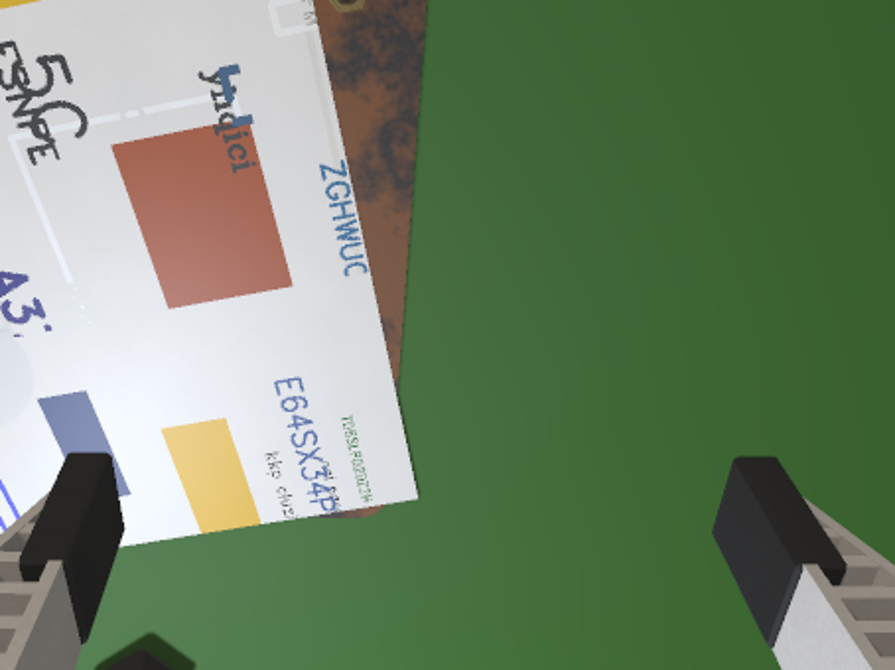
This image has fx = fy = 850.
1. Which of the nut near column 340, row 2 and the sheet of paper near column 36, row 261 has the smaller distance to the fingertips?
The nut
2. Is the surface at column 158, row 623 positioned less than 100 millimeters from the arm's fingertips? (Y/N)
N
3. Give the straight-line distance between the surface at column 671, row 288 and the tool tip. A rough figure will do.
146 millimeters
